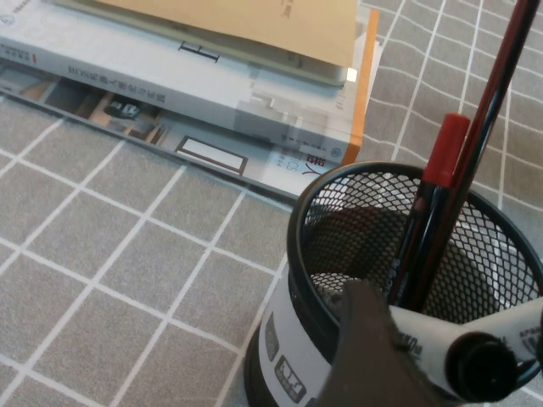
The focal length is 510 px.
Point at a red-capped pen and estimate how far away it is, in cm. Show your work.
Position in the image: (445, 153)
Opposite edges: (413, 205), (444, 215)
Span in the image = sqrt((444 - 413)^2 + (215 - 205)^2) = 33 px
Physical span: about 1.1 cm
Depth = focal length * physical span / span in the image = 510 * 1.1 / 33 = 17.0 cm
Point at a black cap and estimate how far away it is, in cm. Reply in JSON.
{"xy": [482, 367], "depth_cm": 11.5}
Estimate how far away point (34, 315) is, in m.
0.228
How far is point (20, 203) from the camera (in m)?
0.265
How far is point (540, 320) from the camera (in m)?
0.113
